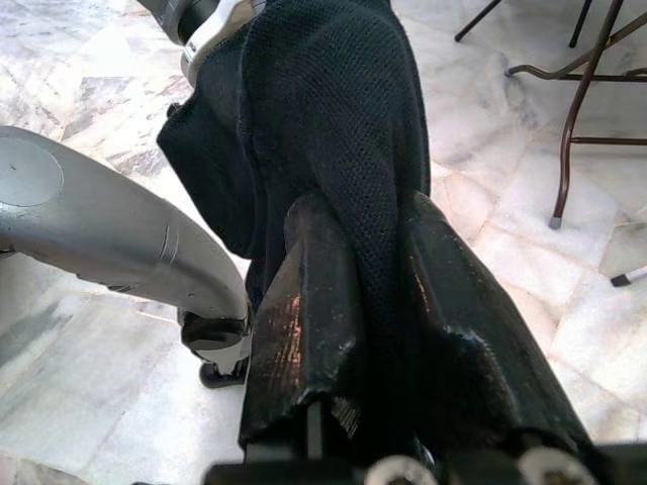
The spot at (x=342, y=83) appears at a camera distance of 0.079 meters.
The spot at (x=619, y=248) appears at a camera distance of 0.924 meters.
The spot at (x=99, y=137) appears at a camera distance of 1.072 meters.
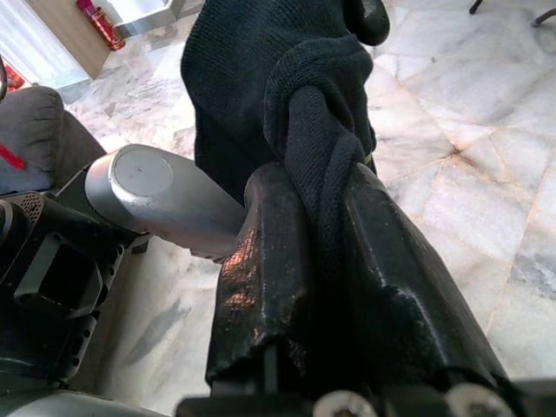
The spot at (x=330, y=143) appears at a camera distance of 0.079 meters.
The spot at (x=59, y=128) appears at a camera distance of 0.879 meters.
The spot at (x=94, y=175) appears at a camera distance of 0.278 meters.
